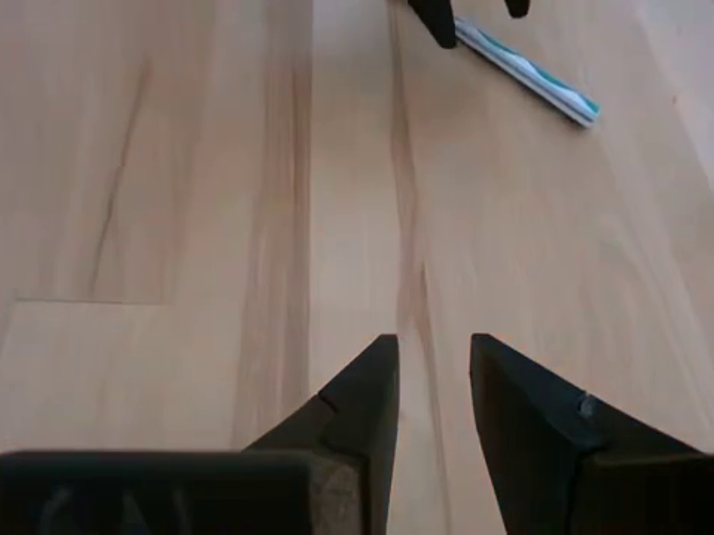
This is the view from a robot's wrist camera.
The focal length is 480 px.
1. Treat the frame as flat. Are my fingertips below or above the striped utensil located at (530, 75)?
below
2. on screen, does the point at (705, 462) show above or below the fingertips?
below
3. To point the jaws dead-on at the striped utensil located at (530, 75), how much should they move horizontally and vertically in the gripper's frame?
0.069m right / 0.063m up
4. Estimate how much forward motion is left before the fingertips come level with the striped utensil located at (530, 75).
0.192m
